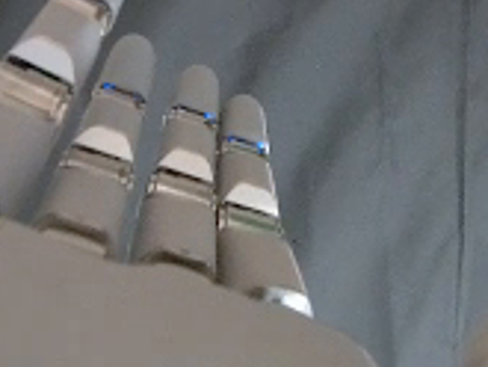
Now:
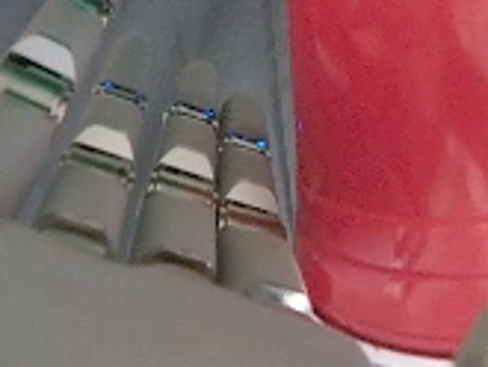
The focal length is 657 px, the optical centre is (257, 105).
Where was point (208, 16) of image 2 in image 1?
[411, 15]
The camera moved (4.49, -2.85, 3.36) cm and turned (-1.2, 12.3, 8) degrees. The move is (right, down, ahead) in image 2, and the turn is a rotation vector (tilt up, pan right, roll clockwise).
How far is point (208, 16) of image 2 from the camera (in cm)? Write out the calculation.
In image 1: (411, 15)
Lens distortion: small, but non-square pixels can throw off triangulation
Depth by eye ≈ 64.0 cm
